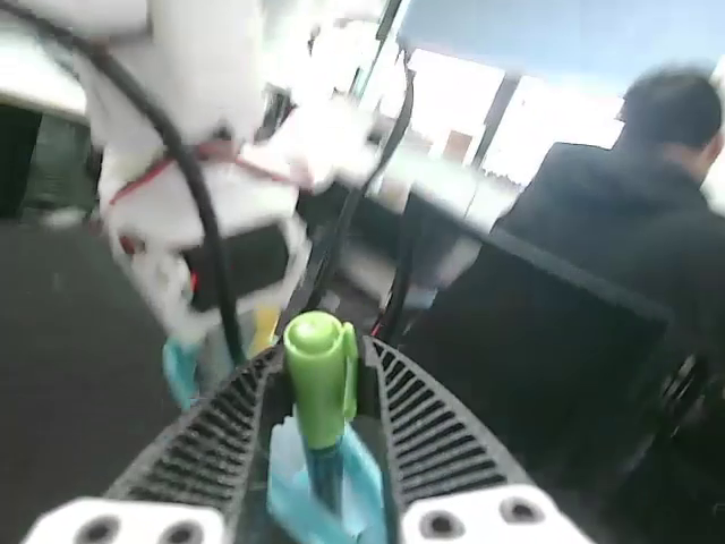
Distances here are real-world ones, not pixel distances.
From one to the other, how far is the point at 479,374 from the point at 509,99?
6.830 ft

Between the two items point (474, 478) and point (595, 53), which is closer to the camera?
point (474, 478)

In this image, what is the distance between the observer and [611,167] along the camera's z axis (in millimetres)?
729

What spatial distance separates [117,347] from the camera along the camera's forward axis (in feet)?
1.407

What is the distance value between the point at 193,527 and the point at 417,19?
313.3 cm

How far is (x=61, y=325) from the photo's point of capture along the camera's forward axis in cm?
42.7

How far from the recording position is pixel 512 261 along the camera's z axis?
2.448ft

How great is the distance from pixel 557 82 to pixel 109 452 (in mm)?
2528

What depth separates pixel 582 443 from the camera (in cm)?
71.9

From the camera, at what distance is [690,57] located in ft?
6.736

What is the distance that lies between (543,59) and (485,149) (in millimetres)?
476

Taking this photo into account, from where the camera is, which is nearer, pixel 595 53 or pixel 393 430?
pixel 393 430

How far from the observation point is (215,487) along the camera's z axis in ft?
0.265

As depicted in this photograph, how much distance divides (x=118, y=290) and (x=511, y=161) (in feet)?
7.623

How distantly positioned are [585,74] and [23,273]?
2.430m

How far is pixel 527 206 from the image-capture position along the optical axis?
80.2cm

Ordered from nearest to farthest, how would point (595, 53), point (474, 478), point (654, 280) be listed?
point (474, 478)
point (654, 280)
point (595, 53)

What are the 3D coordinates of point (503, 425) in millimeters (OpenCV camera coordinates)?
(222, 241, 776)

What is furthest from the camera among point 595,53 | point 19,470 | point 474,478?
point 595,53

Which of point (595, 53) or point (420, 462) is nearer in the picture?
point (420, 462)

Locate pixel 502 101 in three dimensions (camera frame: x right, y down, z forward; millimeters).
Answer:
(726, -811, 2560)

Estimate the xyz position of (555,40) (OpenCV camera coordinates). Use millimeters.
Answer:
(921, -1038, 2387)

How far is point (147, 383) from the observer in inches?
15.82
